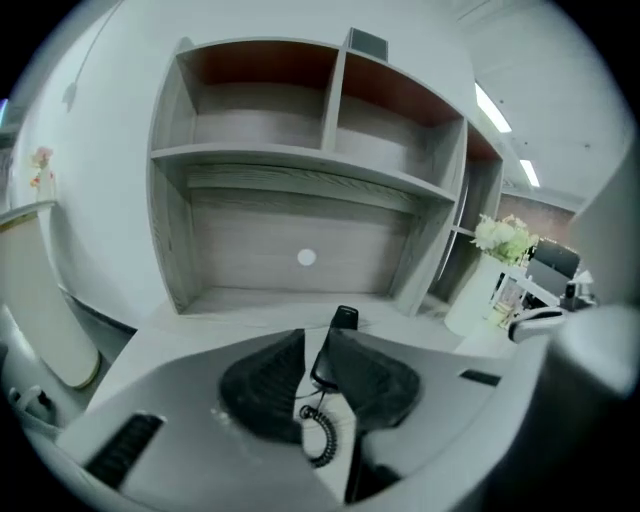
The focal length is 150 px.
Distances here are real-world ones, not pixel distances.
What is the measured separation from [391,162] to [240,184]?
35.4 cm

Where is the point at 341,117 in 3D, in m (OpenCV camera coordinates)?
(0.049, -0.304, 0.259)

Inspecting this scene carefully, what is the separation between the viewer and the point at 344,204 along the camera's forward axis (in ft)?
1.142

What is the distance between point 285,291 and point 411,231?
0.404 metres

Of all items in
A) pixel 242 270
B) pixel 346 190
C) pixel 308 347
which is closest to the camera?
pixel 308 347

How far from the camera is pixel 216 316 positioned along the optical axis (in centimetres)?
28.6

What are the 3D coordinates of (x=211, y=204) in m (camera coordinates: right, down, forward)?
(-0.241, -0.116, 0.288)

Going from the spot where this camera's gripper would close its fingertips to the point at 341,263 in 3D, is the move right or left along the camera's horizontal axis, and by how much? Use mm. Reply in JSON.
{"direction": "right", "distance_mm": 55}

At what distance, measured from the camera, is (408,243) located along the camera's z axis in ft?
1.338

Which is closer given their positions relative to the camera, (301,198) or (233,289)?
(301,198)

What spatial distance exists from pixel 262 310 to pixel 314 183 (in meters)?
0.312

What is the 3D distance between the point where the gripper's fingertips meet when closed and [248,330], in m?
0.244

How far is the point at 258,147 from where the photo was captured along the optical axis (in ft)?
0.548

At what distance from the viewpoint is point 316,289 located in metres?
0.433

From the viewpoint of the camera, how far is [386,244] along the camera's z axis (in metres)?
0.413

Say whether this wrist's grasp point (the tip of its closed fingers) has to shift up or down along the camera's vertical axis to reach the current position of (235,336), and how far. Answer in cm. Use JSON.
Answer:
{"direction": "down", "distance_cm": 10.5}

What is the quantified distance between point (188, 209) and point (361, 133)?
421 millimetres

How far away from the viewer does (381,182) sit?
28.5 cm

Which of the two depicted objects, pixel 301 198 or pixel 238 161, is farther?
pixel 301 198

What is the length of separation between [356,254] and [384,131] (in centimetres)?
32.5

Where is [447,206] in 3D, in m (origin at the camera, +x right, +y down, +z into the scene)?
(0.297, -0.115, 0.277)

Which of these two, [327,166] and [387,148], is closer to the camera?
[327,166]

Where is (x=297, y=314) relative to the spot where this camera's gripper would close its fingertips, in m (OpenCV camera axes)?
(-0.059, 0.087, 0.234)

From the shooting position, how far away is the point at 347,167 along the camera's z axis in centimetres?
21.5

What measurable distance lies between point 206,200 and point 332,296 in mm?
408

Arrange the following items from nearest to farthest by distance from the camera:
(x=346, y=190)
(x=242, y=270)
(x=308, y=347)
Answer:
1. (x=308, y=347)
2. (x=346, y=190)
3. (x=242, y=270)

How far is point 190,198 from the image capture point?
263 millimetres
